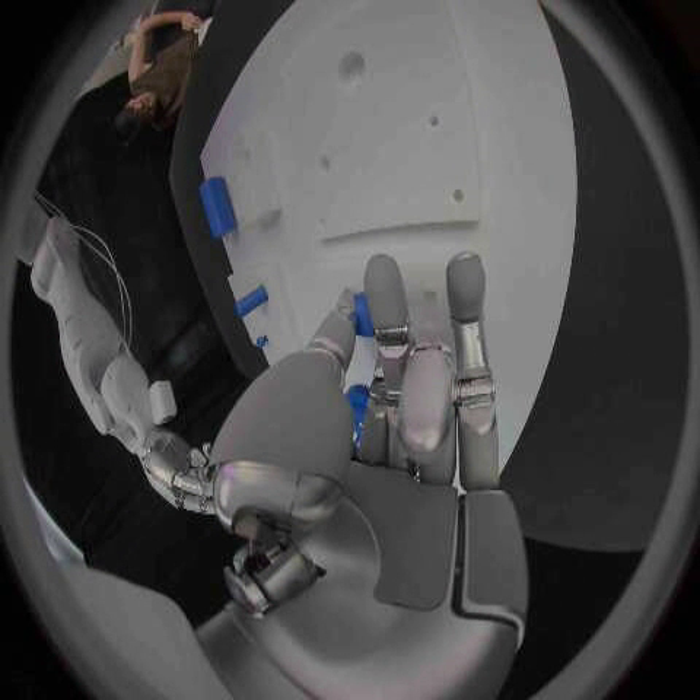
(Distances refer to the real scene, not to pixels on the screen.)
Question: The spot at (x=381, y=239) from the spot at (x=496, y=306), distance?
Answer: approx. 7.6 centimetres

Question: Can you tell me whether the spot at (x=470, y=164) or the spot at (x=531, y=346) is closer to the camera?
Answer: the spot at (x=470, y=164)

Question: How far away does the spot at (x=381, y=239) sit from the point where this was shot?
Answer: approx. 11.9 centimetres

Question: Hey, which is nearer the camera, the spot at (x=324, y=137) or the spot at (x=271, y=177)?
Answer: the spot at (x=324, y=137)

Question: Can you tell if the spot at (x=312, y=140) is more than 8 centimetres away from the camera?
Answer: yes

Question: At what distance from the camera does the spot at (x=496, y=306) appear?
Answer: approx. 9.4 centimetres

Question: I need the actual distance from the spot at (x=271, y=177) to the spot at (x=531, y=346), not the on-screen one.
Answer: approx. 21.5 centimetres

